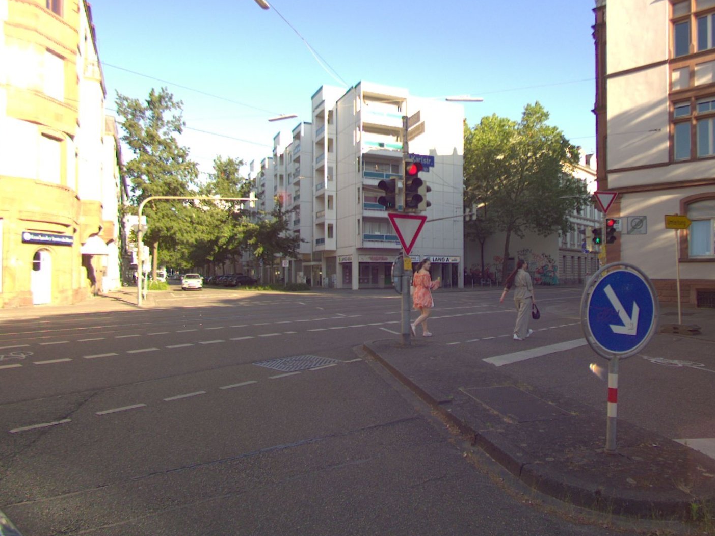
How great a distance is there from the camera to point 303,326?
13.6 meters

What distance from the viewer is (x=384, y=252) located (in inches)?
1869

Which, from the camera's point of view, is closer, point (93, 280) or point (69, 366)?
point (69, 366)

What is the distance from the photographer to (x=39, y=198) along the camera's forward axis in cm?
2202

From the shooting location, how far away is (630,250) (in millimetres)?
20469

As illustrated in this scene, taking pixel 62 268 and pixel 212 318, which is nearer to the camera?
pixel 212 318

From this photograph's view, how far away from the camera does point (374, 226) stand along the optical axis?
47677 mm

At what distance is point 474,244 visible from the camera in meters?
66.8

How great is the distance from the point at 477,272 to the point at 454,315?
50586mm

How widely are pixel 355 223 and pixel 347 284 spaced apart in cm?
713

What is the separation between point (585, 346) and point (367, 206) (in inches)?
1437

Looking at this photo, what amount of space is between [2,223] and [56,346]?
556 inches

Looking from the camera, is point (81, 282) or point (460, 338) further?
point (81, 282)

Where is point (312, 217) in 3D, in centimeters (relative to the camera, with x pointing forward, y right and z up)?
(5346, -459, 512)

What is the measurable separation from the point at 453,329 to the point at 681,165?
13139 millimetres

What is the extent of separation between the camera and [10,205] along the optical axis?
21202 millimetres

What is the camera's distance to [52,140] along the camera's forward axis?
22.9m

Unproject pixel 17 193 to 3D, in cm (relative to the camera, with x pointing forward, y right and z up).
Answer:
(2136, -1361, 291)

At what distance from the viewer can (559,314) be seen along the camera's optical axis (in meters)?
18.7

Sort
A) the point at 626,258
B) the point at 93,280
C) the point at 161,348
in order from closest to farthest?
1. the point at 161,348
2. the point at 626,258
3. the point at 93,280

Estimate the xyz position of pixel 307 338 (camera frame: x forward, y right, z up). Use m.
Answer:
(10.92, -1.05, -1.45)

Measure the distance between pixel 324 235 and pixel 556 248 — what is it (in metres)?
28.2

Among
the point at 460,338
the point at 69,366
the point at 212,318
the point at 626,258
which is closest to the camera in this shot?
the point at 69,366
